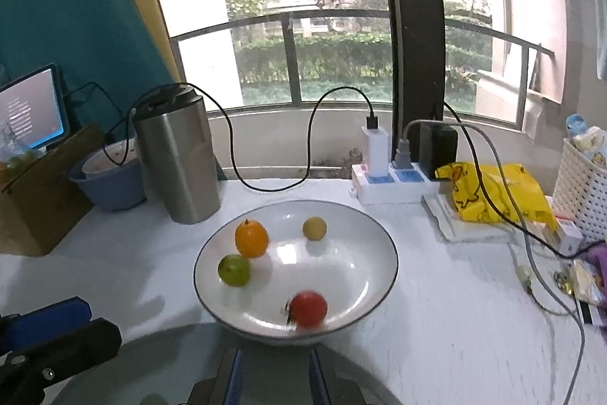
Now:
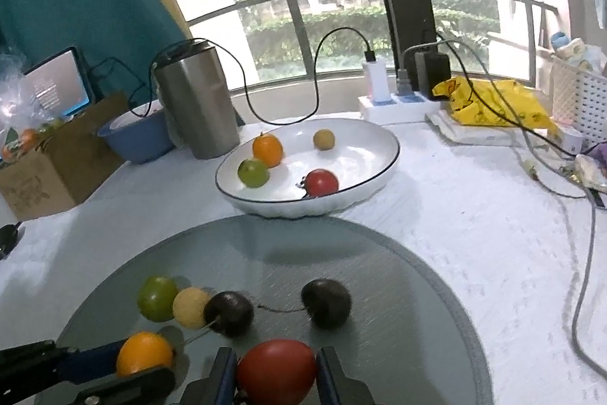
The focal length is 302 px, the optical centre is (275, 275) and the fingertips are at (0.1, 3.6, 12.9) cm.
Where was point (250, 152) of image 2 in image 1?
[232, 242]
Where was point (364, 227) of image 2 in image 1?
[350, 363]
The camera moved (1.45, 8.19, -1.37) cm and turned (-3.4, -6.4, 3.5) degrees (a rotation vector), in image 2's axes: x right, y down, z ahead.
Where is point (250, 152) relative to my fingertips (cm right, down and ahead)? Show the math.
In image 1: (232, 242)
Lens distortion: too large to triangulate
Estimated depth: about 31.8 cm
Right of the camera: about -2.8 cm
Down from the camera: about -13.9 cm
From the fingertips = (right, down, depth) - fingertips = (-2.8, -13.9, 31.8) - (0.1, 3.6, 12.9) = (-2.9, -17.5, 18.9) cm
Is that point where the fingertips would close? no
